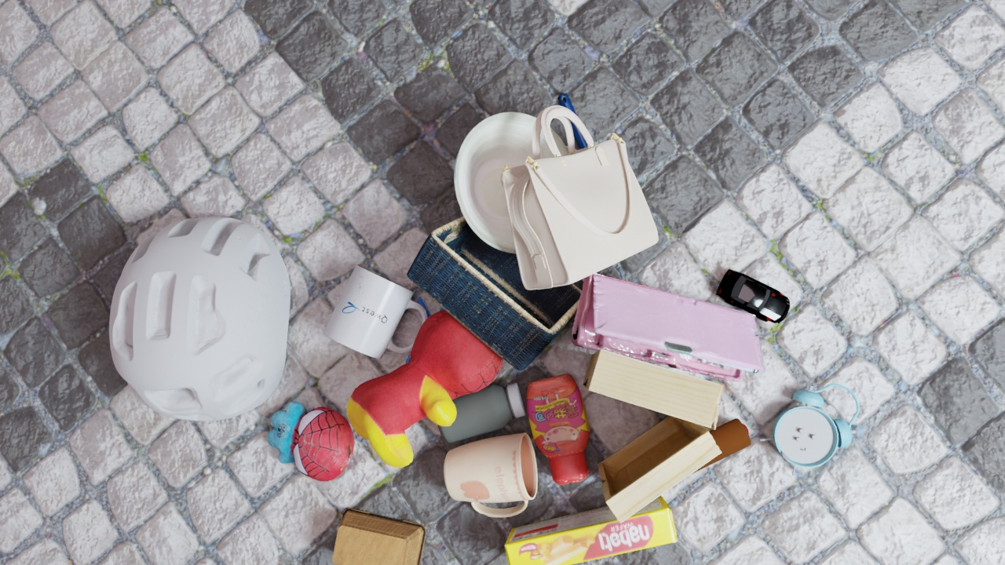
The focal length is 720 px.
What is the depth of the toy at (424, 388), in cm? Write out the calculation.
Endpoints: (368, 441), (475, 335)
True size ≈ 18.5 cm
Size in the image = √((475 - 368)² + (441 - 335)²) = 151 px
Depth = focal length · true size / size in the image = 720 · 18.5 / 151 = 88.2 cm
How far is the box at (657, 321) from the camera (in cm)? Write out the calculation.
Endpoints: (576, 310), (762, 352)
True size ≈ 22.8 cm
Size in the image = √((762 - 576)² + (352 - 310)²) = 191 px
Depth = focal length · true size / size in the image = 720 · 22.8 / 191 = 85.9 cm
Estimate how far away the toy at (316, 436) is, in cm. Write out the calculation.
Endpoints: (267, 439), (354, 439)
True size ≈ 11.3 cm
Size in the image = 354 - 267 = 87 px
Depth = focal length · true size / size in the image = 720 · 11.3 / 87 = 93.5 cm
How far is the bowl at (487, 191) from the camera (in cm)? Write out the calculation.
Endpoints: (511, 112), (489, 246)
True size ≈ 17.2 cm
Size in the image = √((511 - 489)² + (246 - 112)²) = 136 px
Depth = focal length · true size / size in the image = 720 · 17.2 / 136 = 91.1 cm
